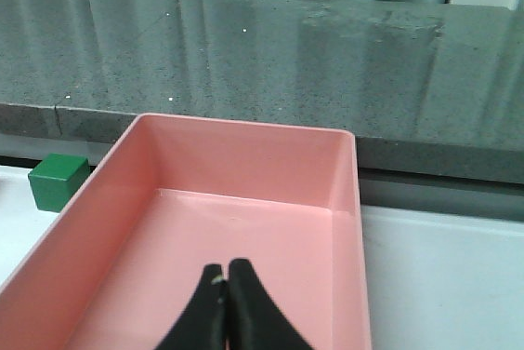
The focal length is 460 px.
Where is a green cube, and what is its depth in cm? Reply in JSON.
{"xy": [60, 173], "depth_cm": 51.0}
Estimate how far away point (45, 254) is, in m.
0.346
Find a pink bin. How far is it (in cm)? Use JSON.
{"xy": [190, 192], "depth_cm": 55.8}
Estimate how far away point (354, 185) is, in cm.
41.2
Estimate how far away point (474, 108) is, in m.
0.565
